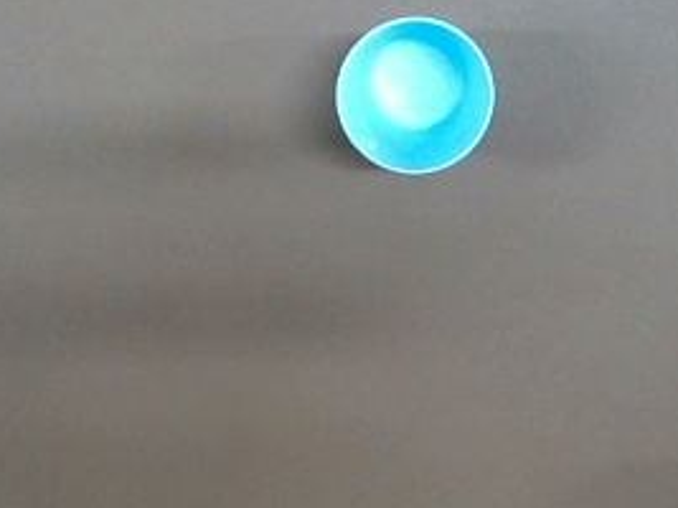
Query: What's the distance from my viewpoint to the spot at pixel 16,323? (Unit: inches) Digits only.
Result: 24.2
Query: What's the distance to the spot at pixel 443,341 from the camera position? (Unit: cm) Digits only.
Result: 59.3
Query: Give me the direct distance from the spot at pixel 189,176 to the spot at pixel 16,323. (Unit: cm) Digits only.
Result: 14.9
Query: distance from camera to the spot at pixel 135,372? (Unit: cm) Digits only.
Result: 61.6
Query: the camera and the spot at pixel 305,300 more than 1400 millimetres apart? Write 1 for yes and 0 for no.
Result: 0
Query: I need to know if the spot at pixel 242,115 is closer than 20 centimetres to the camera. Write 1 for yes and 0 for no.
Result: 0
